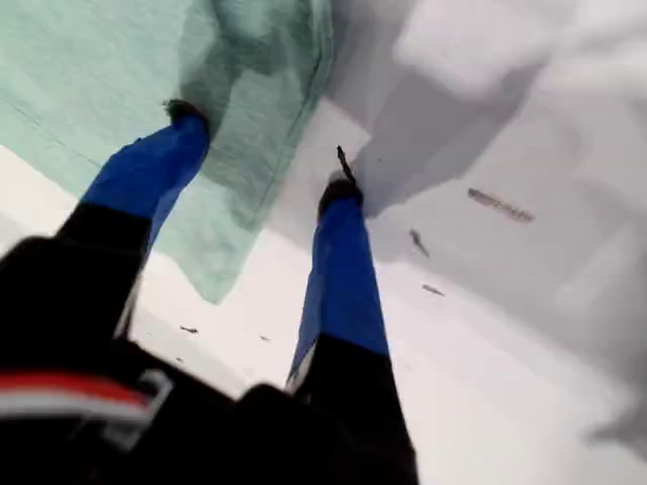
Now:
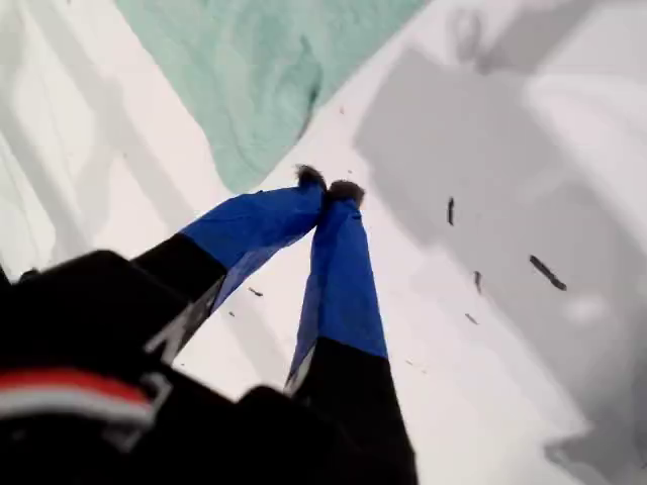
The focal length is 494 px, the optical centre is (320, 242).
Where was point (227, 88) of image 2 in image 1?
[68, 132]
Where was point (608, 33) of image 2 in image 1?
out of view
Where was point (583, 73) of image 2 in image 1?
out of view
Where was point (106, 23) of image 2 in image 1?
out of view
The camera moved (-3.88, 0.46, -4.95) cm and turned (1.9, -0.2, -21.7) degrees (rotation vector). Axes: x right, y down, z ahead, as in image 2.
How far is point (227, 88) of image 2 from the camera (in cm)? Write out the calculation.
Same point in image 1: (68, 132)
Lens distortion: small
With the camera's turn undone = (68, 132) rotated by (-1.9, 0.2, 21.7) degrees = (127, 65)
Shift in x = 127 − 227 = -100 px
Pixels from centre = 127 − 320 = -193 px
Depth = (focal length × move right − pixels from centre × move ahead) / shift = (494 × (-3.88) − (-193) × (-4.95)) / (-100) = (-1916.72 − 955.35) / (-100) = -2872.07 / (-100) = 28.7 cm
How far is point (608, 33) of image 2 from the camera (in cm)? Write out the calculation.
Same point in image 1: out of view, so can't triangulate
Depth ≈ 16.7 cm
